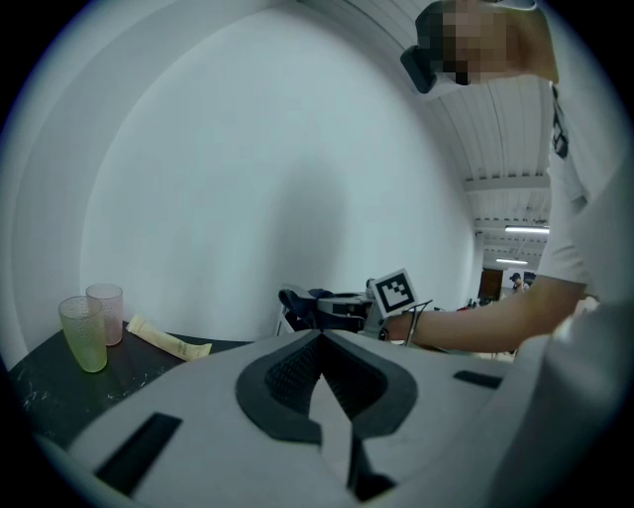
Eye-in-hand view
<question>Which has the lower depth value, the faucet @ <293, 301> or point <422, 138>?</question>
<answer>the faucet @ <293, 301></answer>
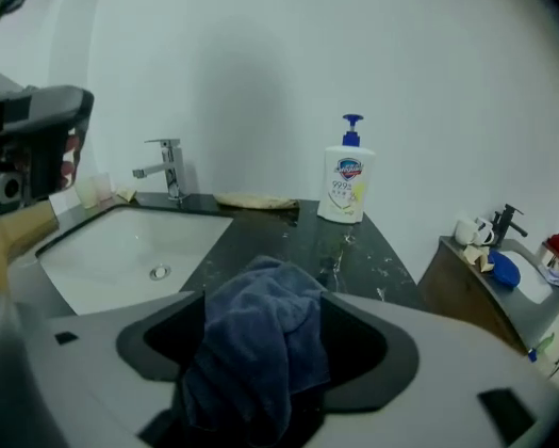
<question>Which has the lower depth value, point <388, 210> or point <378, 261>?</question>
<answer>point <378, 261></answer>
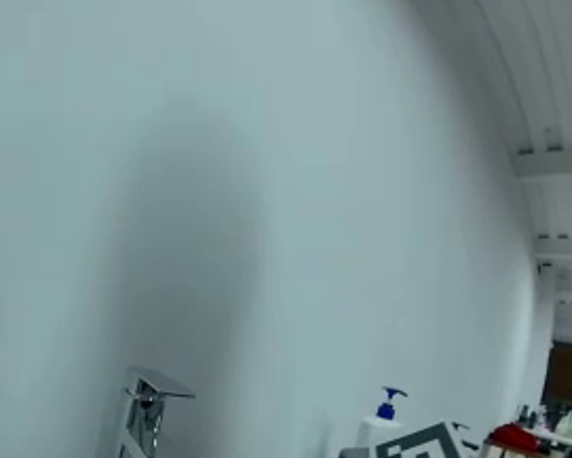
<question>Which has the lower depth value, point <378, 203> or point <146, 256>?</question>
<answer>point <146, 256></answer>
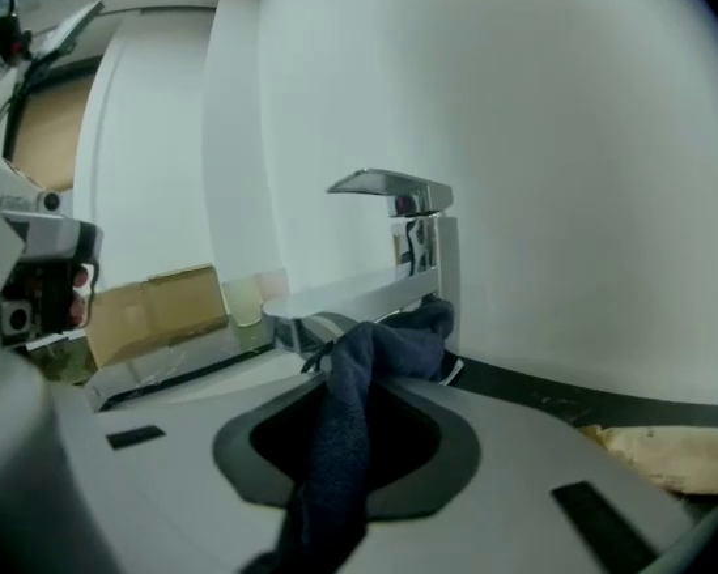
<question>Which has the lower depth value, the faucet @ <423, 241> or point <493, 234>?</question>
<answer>the faucet @ <423, 241></answer>
